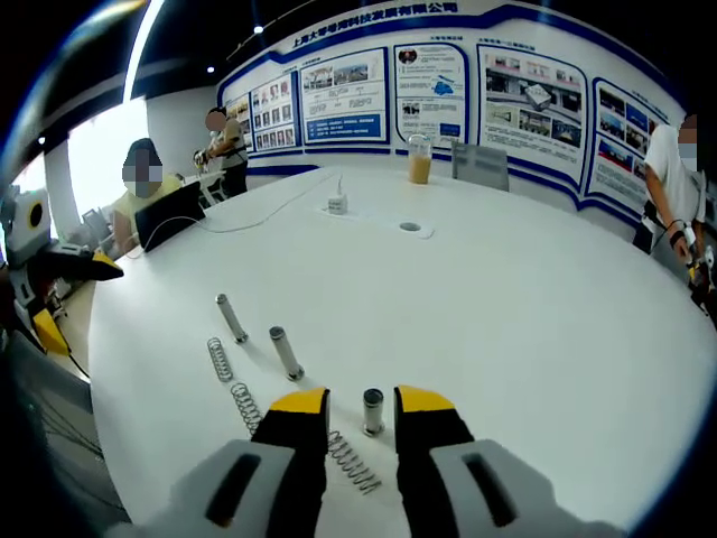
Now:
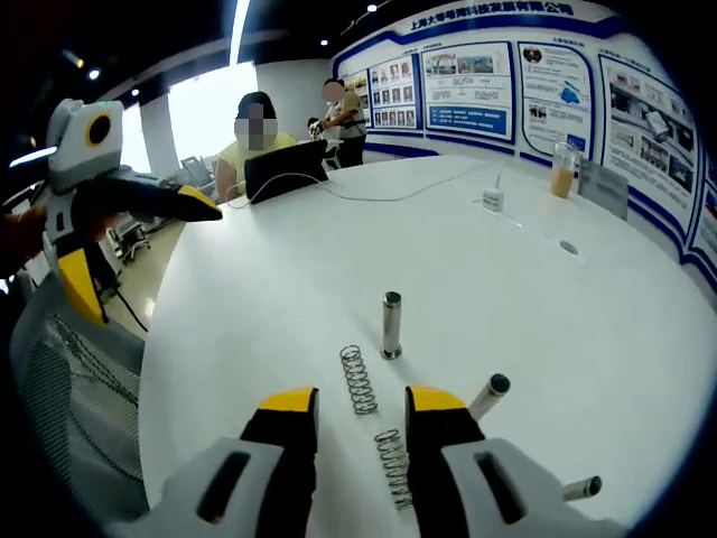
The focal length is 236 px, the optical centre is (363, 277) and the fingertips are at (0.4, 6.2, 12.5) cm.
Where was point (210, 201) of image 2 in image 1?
[114, 262]
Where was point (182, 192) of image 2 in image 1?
[95, 258]
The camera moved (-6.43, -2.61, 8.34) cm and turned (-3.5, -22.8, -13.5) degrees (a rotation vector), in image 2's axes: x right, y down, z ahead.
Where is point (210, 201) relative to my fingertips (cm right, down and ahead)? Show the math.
Same point in image 1: (114, 262)
Lens distortion: too large to triangulate
Depth by eye: about 16.0 cm
Right of the camera: about -12.8 cm
Down from the camera: about -6.4 cm
From the fingertips = (right, down, depth) - fingertips = (-12.8, -6.4, 16.0) - (0.4, 6.2, 12.5) = (-13.2, -12.6, 3.5) cm
If I closed now, would that point be between the fingertips? no
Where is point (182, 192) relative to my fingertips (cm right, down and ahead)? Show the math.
Same point in image 1: (95, 258)
Lens distortion: too large to triangulate
Depth by eye: about 14.0 cm
Right of the camera: about -14.6 cm
Down from the camera: about -6.9 cm
From the fingertips = (right, down, depth) - fingertips = (-14.6, -6.9, 14.0) - (0.4, 6.2, 12.5) = (-15.0, -13.1, 1.5) cm
If I closed now, would that point be between the fingertips? no
